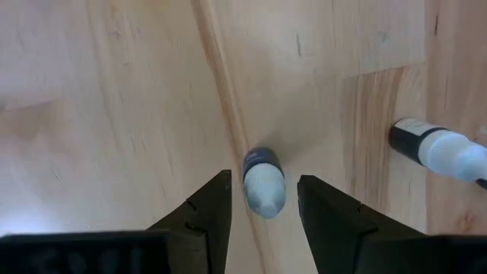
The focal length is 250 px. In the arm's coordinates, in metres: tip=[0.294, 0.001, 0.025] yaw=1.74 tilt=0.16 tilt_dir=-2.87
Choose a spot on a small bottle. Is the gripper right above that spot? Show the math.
Small bottle: at (263, 181)
Where the gripper would land: (268, 182)
Offset right in the picture ≈ -0.002 m
Offset up in the picture ≈ 0.005 m
Picture right, in the arm's axes = (cos(yaw), sin(yaw)) = (cos(1.74), sin(1.74)) = (-0.168, 0.986)
Picture up, in the arm's axes = (-sin(yaw), cos(yaw)) = (-0.986, -0.168)
Move = offset right · picture right + offset up · picture up = -0.002 · (-0.168, 0.986) + 0.005 · (-0.986, -0.168) = (-0.005, -0.003) m
Goal = tip + move = (0.294, 0.001) + (-0.005, -0.003) = (0.289, -0.002) m
Length of the move = √((-0.005)² + (-0.003)²) = 0.006 m
Lined up (within 0.02 m)? 0.006 < 0.02, so yes
